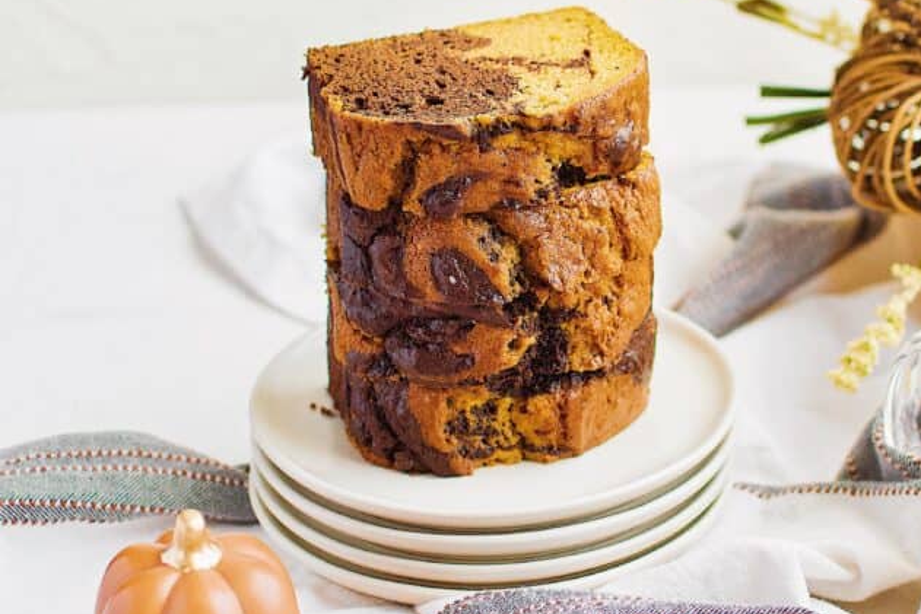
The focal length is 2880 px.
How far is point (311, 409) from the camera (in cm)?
99.8
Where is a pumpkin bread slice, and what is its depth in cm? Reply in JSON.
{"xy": [476, 111], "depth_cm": 92.5}
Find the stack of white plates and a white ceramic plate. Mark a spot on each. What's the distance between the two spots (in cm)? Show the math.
Stack of white plates: at (492, 500), depth ≈ 94.2 cm
White ceramic plate: at (501, 487), depth ≈ 95.1 cm
Offset across the image ≈ 0.4 cm
Depth offset = 95.1 - 94.2 = 0.9 cm
Distance = √(offset across the image² + depth offset²) = √(0.4² + 0.9²) = 1.0 cm
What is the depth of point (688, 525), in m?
0.97
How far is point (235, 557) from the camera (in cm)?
85.7
